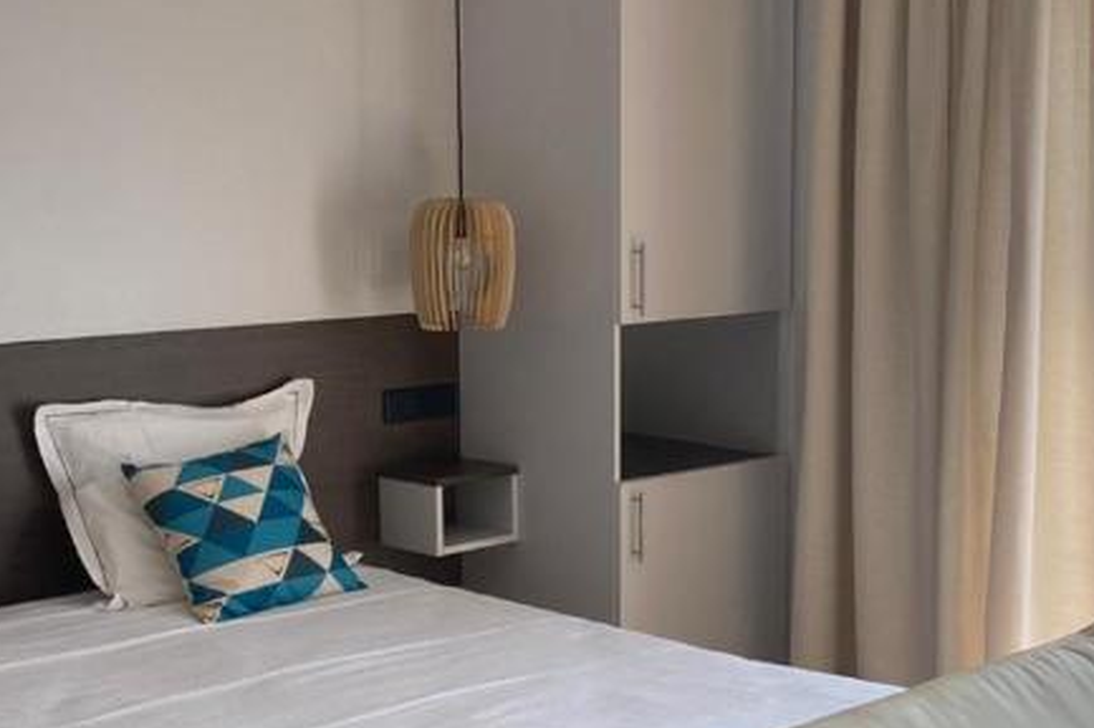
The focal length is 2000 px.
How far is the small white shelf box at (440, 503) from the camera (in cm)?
479.7
